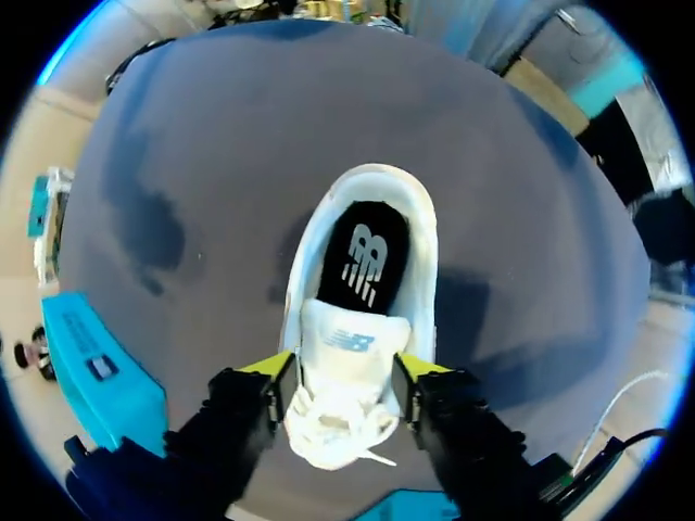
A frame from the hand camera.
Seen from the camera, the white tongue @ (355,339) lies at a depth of 11.8 centimetres.
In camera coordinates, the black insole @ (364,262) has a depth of 17.1 centimetres.
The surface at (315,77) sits 20.7 centimetres from the camera.
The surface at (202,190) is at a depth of 22.1 centimetres.
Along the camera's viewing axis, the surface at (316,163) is 21.3 centimetres out.
